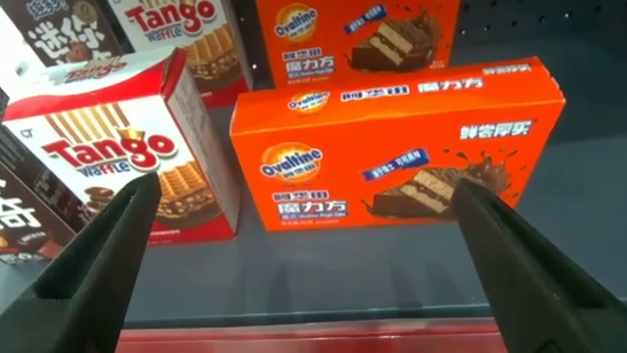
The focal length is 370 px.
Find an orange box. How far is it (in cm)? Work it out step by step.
Position in the image: (397, 143)
Edge pixels: (241, 168), (552, 131)
Size in the image = sqrt((552 - 241)^2 + (168 - 131)^2) = 313 px
Physical size ≈ 17.1 cm
Distance from the camera = focal length * physical size / size in the image = 370 * 17.1 / 313 = 20.2 cm
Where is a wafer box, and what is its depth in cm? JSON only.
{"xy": [127, 149], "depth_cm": 21.5}
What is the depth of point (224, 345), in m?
0.25
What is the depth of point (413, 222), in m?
0.26
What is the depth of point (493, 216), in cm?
10.3
